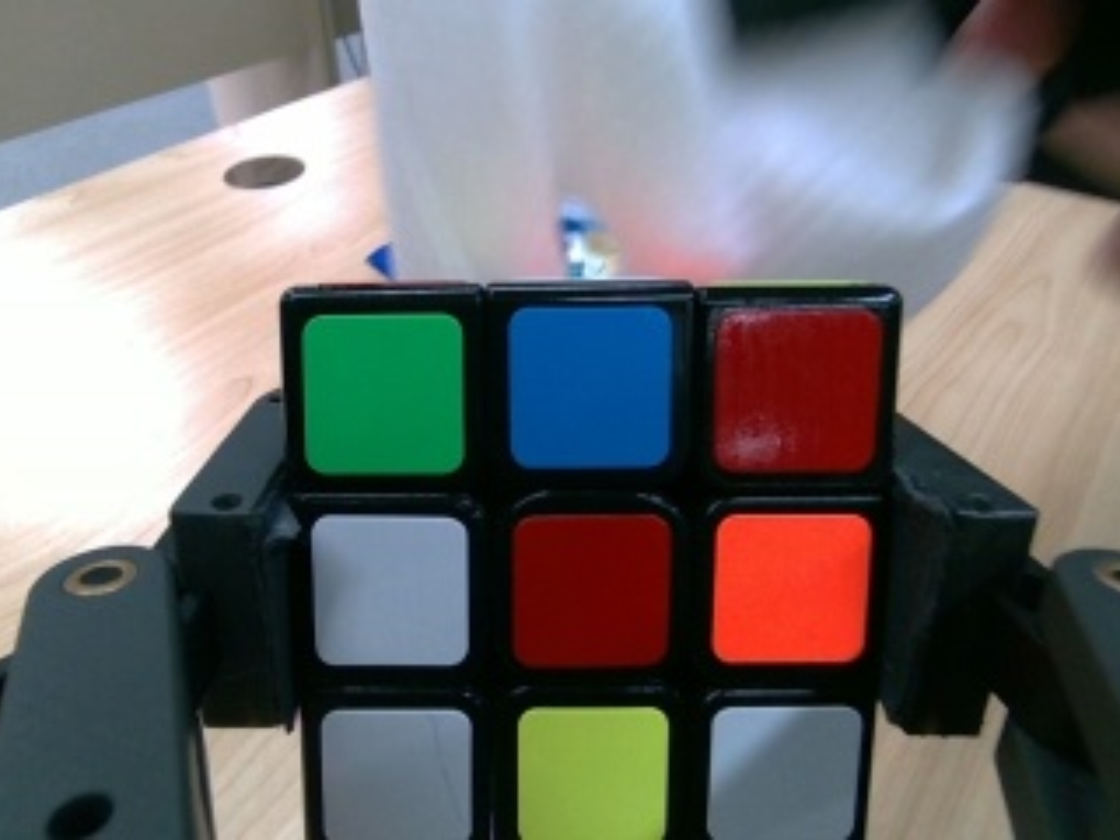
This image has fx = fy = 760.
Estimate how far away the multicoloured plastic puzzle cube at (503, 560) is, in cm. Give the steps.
Actual size ≈ 6.2 cm
Opposite edges: (295, 560), (883, 560)
Size in pixels = 883 - 295 = 588 px
Depth = focal length · actual size / size in pixels = 760 · 6.2 / 588 = 8.0 cm
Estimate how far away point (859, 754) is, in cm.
8.0
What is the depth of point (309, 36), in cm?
175.3
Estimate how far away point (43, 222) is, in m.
0.422
